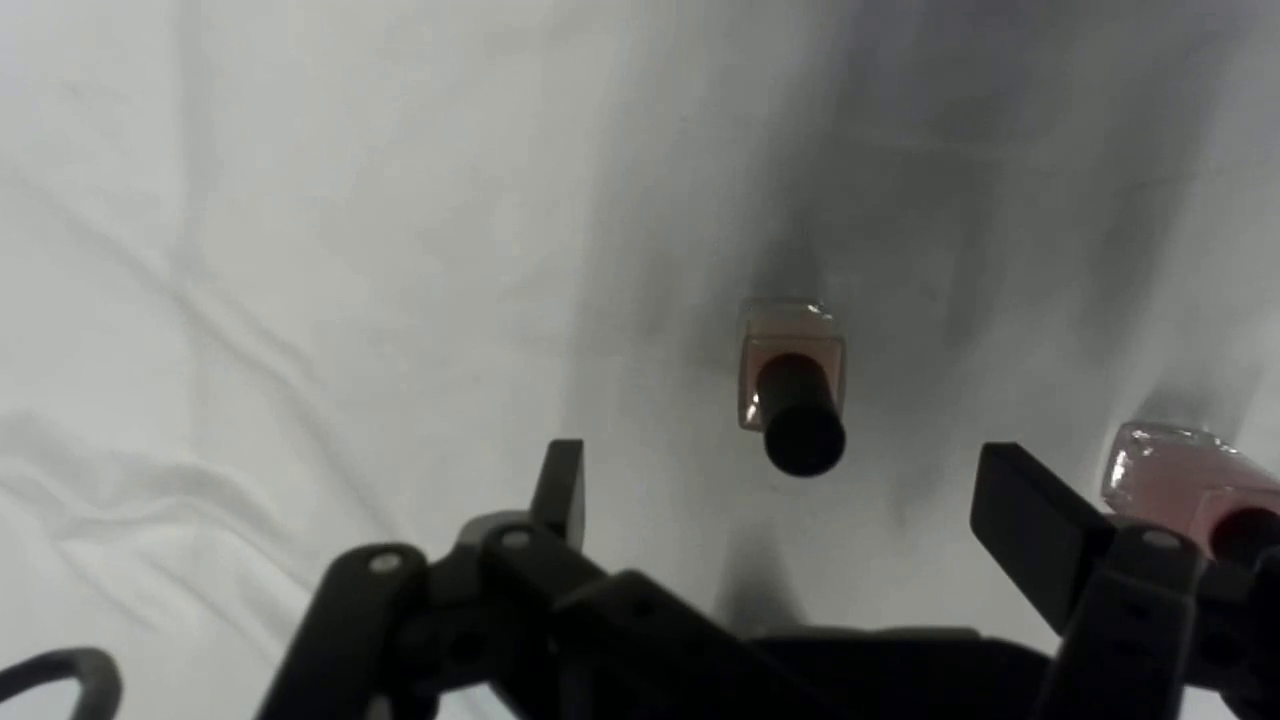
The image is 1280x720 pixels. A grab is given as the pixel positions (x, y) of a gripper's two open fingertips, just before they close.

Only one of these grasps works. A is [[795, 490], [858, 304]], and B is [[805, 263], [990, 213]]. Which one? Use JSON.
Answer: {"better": "A", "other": "misses"}

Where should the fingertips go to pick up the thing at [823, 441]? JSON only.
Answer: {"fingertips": [[704, 408], [872, 371]]}

